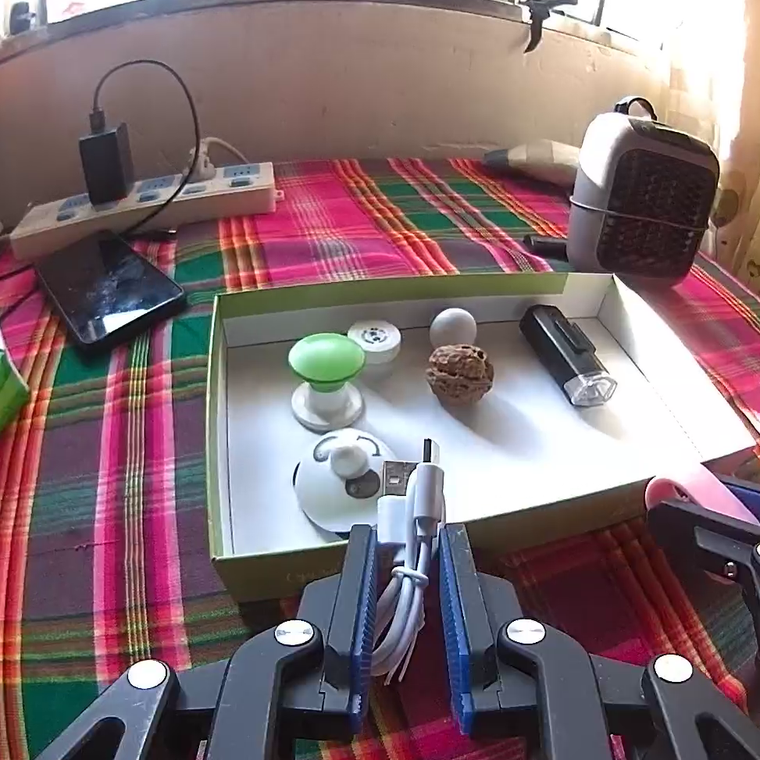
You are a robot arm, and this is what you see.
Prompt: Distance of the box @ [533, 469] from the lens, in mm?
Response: ~212 mm.

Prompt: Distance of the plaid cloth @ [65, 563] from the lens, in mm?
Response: ~155 mm.

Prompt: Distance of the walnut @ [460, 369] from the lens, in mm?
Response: ~217 mm.

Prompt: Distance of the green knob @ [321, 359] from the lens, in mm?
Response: ~201 mm.

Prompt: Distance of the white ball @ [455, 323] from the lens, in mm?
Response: ~243 mm.

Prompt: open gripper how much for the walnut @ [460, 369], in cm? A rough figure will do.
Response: ~3 cm.

